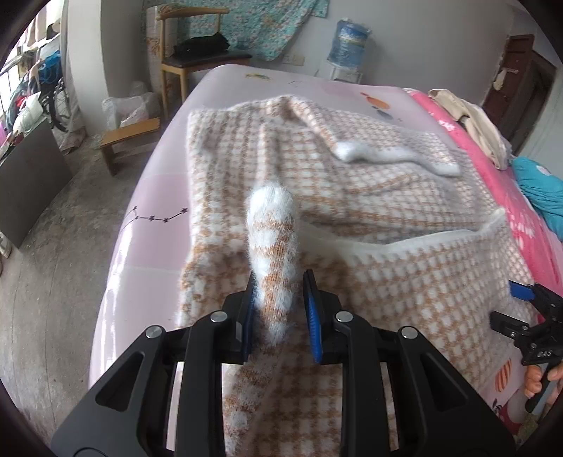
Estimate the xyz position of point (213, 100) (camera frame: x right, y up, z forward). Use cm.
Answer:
(-11.6, 20.5, 30.4)

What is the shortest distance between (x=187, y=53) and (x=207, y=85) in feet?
2.508

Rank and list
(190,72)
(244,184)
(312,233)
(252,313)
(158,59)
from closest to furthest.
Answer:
(252,313), (312,233), (244,184), (190,72), (158,59)

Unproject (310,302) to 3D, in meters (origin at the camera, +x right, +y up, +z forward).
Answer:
(0.012, -0.035, 0.091)

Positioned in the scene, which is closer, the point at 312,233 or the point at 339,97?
the point at 312,233

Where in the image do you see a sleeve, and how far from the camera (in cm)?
(273, 239), 9.8 cm

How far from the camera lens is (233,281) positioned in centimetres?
12.0

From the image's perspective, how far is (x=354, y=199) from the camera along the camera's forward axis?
165 millimetres

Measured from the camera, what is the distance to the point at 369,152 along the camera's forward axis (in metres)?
0.202

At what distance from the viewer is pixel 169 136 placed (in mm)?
237

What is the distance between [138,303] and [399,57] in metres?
2.272

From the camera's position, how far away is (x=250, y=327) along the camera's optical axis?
82 mm

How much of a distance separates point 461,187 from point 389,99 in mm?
375

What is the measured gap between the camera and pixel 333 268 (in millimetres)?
137

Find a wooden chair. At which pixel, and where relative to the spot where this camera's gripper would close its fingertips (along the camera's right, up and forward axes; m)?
(191, 63), offset (-0.413, 0.762, 0.579)

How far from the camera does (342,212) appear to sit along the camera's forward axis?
152mm

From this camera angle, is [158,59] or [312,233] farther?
[158,59]

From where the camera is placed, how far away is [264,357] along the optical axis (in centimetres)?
8.2

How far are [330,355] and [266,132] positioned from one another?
7.56 inches
